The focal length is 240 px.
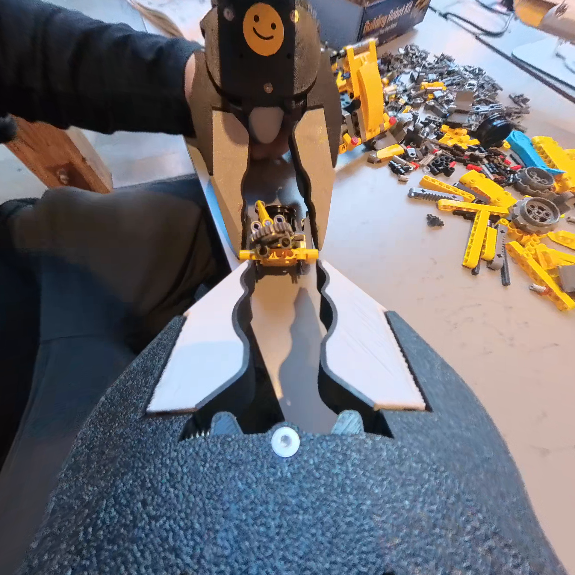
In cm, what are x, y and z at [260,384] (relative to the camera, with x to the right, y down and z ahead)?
(-1.9, 6.9, 17.1)

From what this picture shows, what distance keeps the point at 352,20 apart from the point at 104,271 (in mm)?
496

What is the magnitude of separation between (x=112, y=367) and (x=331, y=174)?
284 millimetres

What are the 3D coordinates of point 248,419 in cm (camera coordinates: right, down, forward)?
(-2.6, 9.0, 16.4)

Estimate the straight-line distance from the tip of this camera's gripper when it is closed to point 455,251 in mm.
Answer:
175

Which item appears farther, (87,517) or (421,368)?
(421,368)

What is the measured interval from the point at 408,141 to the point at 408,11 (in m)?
0.319

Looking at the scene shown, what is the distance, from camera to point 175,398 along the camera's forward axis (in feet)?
0.210

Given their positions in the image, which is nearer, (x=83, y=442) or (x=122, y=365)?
(x=83, y=442)

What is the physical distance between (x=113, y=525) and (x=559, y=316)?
11.94 inches

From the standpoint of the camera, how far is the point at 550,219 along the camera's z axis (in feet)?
0.737

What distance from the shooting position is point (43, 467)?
0.643ft

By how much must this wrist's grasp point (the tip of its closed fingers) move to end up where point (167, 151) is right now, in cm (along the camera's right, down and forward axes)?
(-62.1, -68.8, 109.7)

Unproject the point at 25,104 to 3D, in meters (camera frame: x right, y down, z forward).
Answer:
(-0.268, -0.188, 0.247)

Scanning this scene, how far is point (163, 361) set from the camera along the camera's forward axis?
0.074m

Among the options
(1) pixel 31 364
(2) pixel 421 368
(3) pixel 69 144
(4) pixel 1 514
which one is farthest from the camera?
(3) pixel 69 144

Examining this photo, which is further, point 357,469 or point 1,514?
point 1,514

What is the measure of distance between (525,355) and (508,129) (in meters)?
0.270

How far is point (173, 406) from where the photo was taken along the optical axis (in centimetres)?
6.2

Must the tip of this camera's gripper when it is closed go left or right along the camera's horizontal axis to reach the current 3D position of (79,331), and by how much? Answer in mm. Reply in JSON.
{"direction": "left", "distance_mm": 222}

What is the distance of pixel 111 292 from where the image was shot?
0.290 m

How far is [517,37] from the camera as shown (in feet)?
1.591

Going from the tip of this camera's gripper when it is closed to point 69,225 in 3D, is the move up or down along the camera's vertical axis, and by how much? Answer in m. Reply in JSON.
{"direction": "up", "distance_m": 0.065}

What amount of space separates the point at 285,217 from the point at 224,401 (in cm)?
15.1

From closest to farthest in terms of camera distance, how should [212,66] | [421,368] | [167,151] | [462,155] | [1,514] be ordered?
[421,368] < [212,66] < [1,514] < [462,155] < [167,151]

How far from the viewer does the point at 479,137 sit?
30.0 cm

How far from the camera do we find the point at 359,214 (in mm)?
239
